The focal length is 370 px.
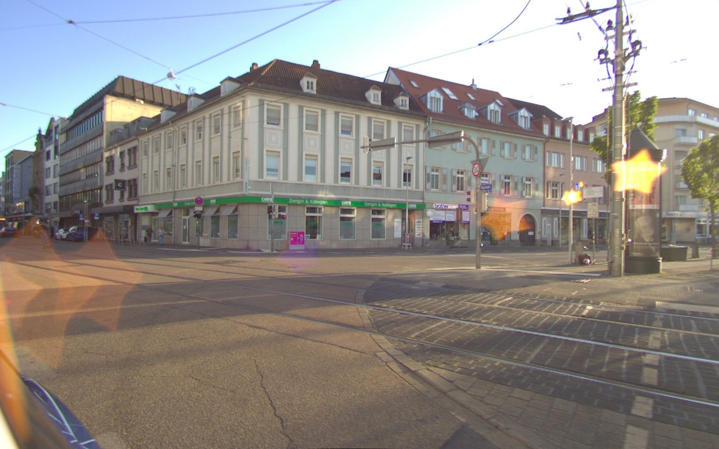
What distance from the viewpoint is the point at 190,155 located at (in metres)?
32.2

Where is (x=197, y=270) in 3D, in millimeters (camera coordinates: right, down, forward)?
(-5270, 1543, 12608)

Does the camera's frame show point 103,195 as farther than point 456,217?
Yes

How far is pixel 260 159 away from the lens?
88.0 feet

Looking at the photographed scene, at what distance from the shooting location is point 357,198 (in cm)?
2993

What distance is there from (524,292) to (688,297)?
10.5ft

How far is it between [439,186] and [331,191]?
10.5 m

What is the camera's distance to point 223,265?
48.1 feet

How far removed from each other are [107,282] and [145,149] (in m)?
34.7

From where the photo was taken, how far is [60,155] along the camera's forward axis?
6251 centimetres

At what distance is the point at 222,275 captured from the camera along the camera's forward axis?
37.0 feet

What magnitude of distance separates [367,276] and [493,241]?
28.8 meters

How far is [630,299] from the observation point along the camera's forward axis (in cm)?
789

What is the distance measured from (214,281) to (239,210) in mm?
17804

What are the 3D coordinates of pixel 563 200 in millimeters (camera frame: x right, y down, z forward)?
(22780, -2416, 40699)

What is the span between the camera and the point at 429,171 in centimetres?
3301

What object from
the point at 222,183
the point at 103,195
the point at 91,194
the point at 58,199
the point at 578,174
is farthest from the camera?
the point at 58,199

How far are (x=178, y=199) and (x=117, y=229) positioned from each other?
614 inches

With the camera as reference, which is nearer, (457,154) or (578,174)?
(457,154)

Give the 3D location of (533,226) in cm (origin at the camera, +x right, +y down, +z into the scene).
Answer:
(1891, 38, 3943)

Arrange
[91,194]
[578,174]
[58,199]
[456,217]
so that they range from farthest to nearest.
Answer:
1. [58,199]
2. [91,194]
3. [578,174]
4. [456,217]

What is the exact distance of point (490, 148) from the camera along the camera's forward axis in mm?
36334

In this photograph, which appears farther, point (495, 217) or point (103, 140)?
point (103, 140)
